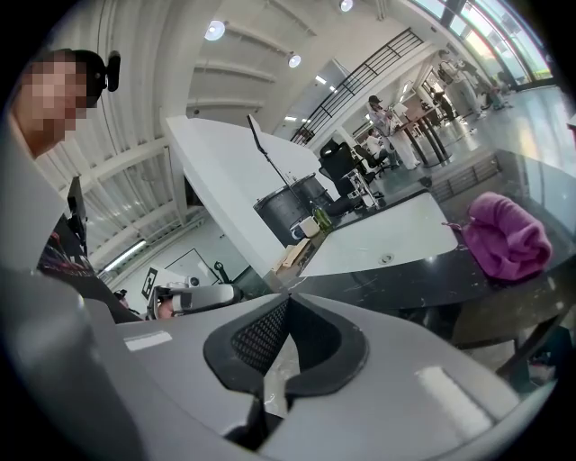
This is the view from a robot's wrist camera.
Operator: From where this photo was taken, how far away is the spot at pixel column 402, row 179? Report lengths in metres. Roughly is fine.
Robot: roughly 1.98 metres
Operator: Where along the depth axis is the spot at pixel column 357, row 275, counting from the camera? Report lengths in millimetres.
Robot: roughly 255 millimetres
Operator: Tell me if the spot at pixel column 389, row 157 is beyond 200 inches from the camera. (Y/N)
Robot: N
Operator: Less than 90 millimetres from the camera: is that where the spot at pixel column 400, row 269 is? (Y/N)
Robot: N
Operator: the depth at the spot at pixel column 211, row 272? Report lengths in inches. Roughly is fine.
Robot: roughly 110 inches
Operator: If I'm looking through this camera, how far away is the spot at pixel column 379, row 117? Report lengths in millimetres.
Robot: roughly 1702 millimetres
